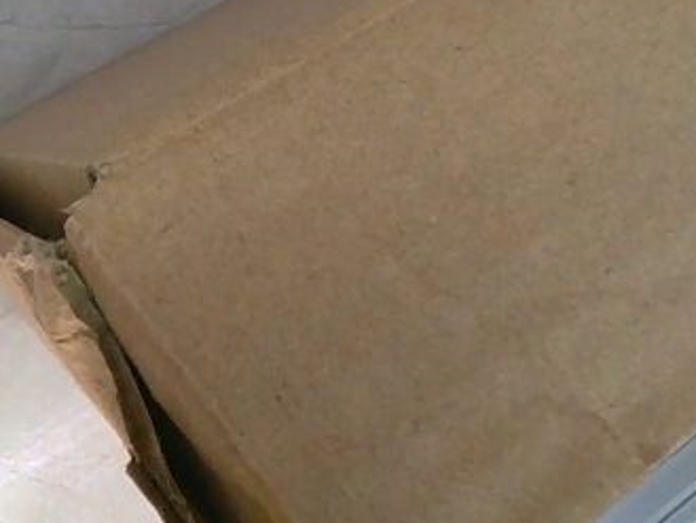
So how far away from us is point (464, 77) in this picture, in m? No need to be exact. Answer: 0.10 m.
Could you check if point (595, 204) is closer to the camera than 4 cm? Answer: No.
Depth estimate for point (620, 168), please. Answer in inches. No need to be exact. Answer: 4 in.
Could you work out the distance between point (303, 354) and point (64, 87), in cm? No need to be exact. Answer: 16 cm.
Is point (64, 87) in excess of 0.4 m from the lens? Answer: No.
